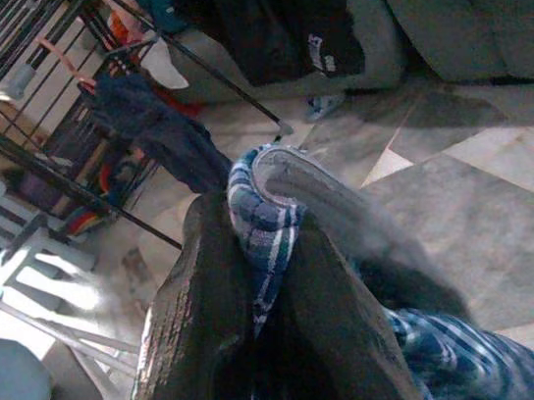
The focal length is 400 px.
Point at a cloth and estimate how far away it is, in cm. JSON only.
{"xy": [127, 105], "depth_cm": 60.1}
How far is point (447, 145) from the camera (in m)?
0.97
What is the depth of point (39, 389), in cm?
76.9
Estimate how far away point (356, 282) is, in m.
0.06
